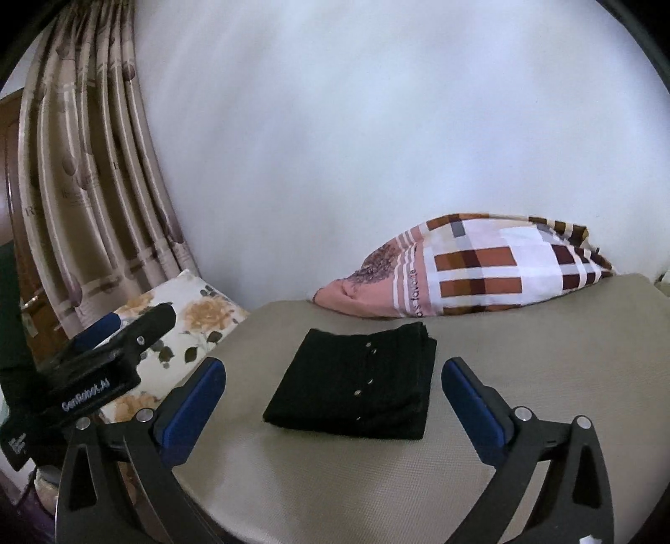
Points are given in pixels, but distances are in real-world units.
Going straight from pixel (292, 97) to pixel (190, 257) covers 83.5 centimeters.
Looking through the camera, pixel (185, 142) is about 81.2 centimeters away.
Of pixel (292, 97) and pixel (176, 288), nearest the camera position is pixel (292, 97).
When pixel (190, 257) and pixel (368, 173) are compared by camera distance, the farther is pixel (190, 257).
